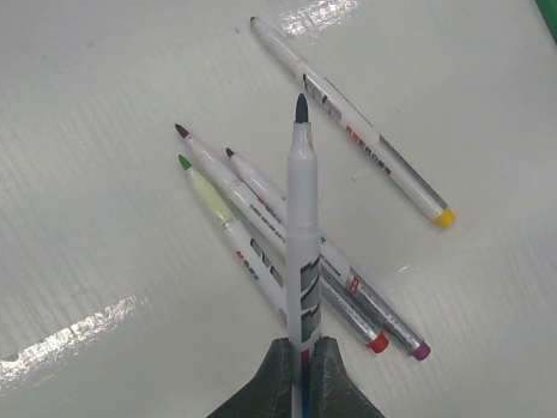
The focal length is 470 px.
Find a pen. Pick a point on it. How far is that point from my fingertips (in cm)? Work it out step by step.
Where the fingertips would meet: pixel (307, 348), depth ≈ 14.8 cm
Pen: pixel (341, 110), depth ≈ 20.9 cm
Forward = object depth − fingertip depth = 20.9 − 14.8 = 6.1 cm
Right of the fingertips ≈ 1.2 cm
Down from the fingertips ≈ -9.6 cm
Distance = √(forward² + right² + down²) = √(6.1² + 1.2² + (-9.6)²) = 11.4 cm
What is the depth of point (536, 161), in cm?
24.4
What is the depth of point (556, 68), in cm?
24.6
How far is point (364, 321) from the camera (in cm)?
21.2
